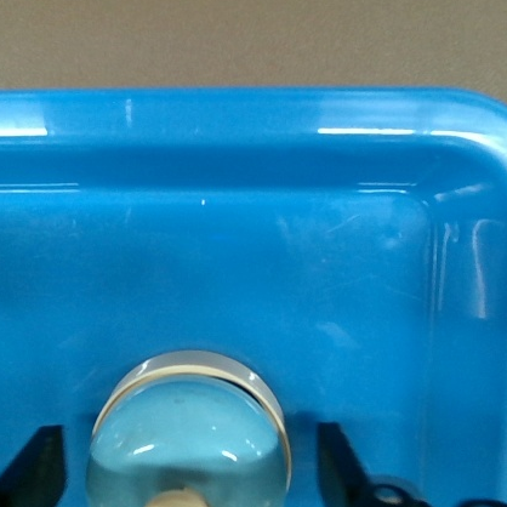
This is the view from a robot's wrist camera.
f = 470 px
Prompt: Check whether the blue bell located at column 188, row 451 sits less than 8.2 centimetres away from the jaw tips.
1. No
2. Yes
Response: 2

